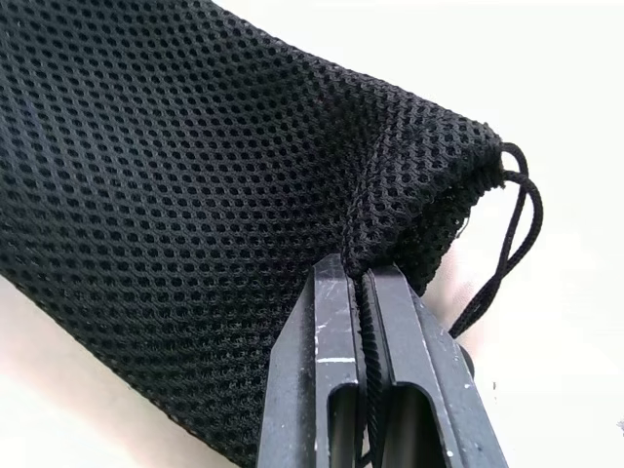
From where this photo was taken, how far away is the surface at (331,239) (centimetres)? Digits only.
10.4

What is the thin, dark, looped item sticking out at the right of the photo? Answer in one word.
Cord

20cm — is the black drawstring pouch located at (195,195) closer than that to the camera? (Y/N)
Y.

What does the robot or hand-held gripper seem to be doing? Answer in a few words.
Gripping black mesh fabric

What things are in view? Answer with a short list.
Black mesh bag with a cord, gripper jaws, white surface

